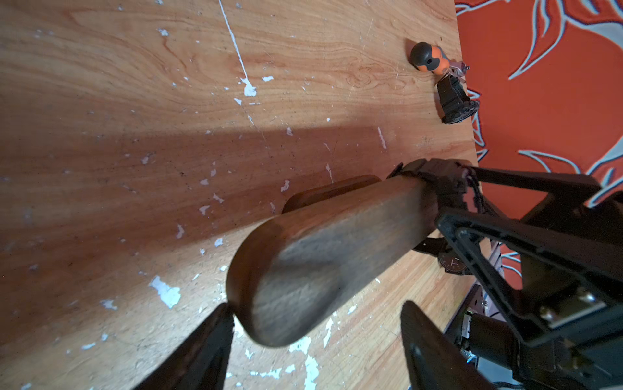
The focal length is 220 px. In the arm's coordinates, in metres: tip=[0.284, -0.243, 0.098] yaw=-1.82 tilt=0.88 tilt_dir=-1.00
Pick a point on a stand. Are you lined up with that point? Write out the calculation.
Stand: at (336, 242)
Going straight down, the gripper lands at: (315, 312)
Error right in the picture ≈ 0.006 m
Error up in the picture ≈ 0.028 m
Picture right, in the arm's axes = (cos(yaw), sin(yaw)) = (cos(-1.82), sin(-1.82)) = (-0.247, -0.969)
Picture up, in the arm's axes = (-sin(yaw), cos(yaw)) = (0.969, -0.247)
Move = error right × picture right + error up × picture up = 0.006 × (-0.247, -0.969) + 0.028 × (0.969, -0.247) = (0.026, -0.013) m
New position = tip + move = (0.284, -0.243) + (0.026, -0.013) = (0.310, -0.256) m
Distance to move = √(0.026² + (-0.013)²) = 0.029 m
Lined up (within 0.02 m)? 0.029 ≥ 0.02, so no
